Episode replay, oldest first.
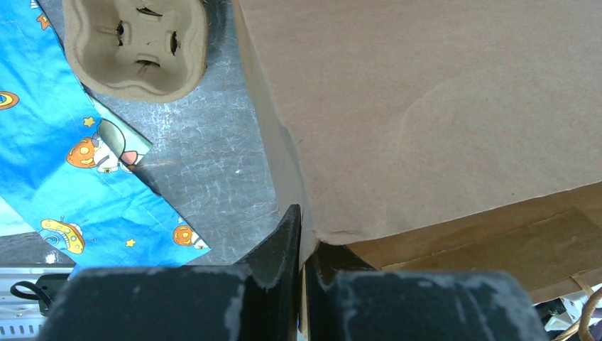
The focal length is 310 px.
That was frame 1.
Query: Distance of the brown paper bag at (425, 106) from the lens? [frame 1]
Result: 0.144m.
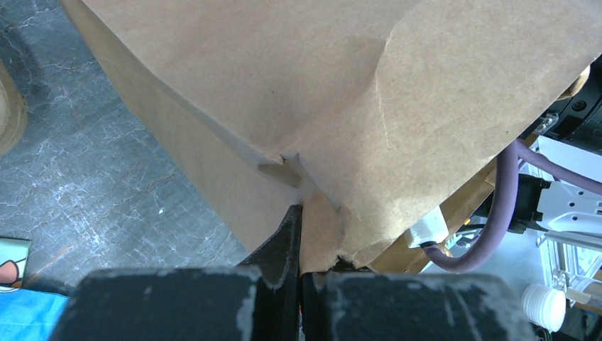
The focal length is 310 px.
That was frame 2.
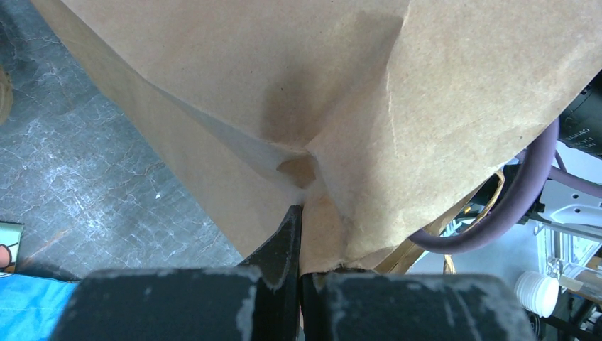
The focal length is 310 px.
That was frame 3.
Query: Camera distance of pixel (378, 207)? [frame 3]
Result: 0.079m.
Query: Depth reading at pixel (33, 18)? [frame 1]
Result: 0.292m.
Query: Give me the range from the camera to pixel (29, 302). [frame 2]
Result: 0.258m.
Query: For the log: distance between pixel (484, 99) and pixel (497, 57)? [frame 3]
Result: 0.011m.
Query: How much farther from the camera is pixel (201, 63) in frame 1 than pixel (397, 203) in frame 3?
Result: 0.193m.
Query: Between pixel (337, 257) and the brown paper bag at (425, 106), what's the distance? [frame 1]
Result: 0.094m.
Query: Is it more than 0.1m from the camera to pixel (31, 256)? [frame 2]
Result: Yes.
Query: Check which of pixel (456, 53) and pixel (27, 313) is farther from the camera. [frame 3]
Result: Pixel (27, 313).
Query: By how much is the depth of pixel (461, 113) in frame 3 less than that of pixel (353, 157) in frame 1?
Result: 0.049m.
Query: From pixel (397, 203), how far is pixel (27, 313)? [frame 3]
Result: 0.333m.
